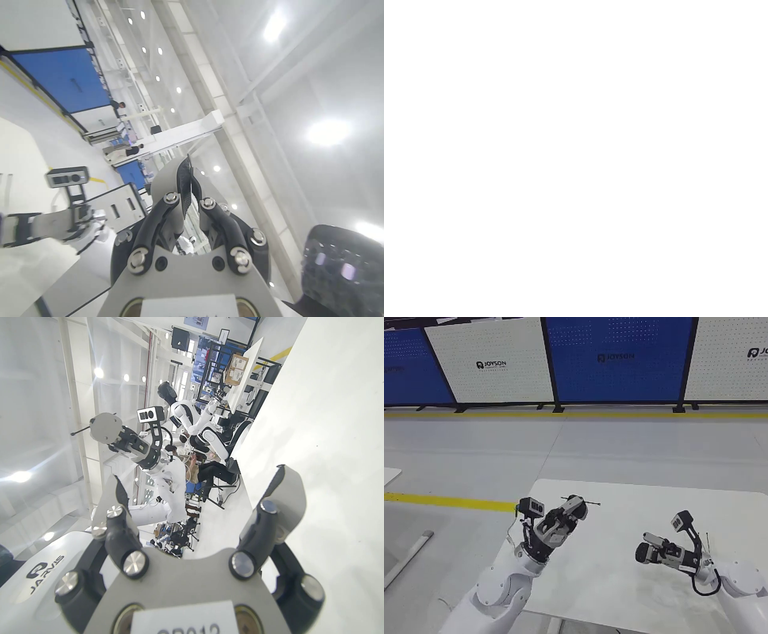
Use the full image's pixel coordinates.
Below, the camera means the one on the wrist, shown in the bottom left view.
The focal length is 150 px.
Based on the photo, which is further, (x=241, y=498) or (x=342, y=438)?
(x=241, y=498)

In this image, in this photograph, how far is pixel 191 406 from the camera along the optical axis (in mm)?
1665

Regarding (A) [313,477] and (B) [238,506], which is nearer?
(A) [313,477]

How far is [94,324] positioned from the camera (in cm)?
295.9

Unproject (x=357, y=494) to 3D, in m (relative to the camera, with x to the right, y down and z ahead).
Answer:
(0.186, 0.021, 0.155)

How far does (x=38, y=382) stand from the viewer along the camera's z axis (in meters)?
2.634

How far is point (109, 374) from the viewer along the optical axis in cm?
372.8

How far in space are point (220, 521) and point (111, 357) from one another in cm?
496.9

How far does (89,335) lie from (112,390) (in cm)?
137.0

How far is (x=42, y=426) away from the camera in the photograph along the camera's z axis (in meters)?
2.991

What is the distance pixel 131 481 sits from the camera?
5936 millimetres

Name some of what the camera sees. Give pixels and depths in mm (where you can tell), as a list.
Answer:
- white table (335,434): 196 mm
- zip tie (79,431)

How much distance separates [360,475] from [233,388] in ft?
6.166

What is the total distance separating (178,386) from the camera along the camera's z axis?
16.922 ft

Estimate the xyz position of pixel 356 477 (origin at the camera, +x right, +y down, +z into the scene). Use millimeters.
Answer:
(191, 2, 159)

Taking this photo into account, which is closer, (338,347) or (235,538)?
(338,347)

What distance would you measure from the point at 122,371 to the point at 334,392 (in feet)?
17.856

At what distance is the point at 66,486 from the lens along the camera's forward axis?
163.65 inches
